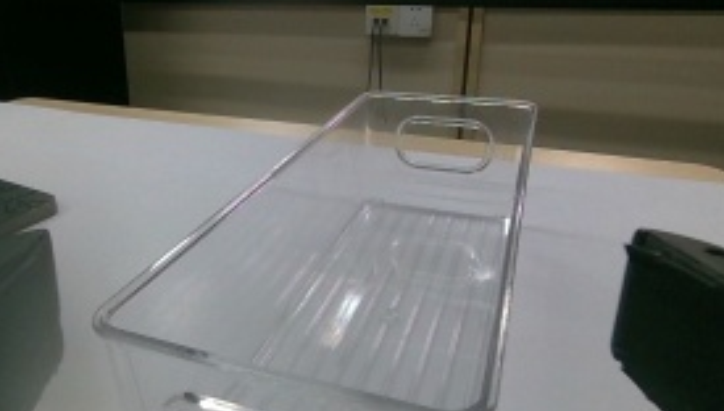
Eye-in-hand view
From the camera's viewpoint, the closer of point [709, 117] and point [406, 391] is point [406, 391].
In this image, the depth of point [272, 362] is roughly 23.5 centimeters.
In camera coordinates, point [209, 209] has a depth of 36.8 centimeters.
The depth gap between point [290, 407] and the farther point [567, 401] is 9.7 centimeters.
The camera is separated from point [480, 104] by 33.4 centimeters.
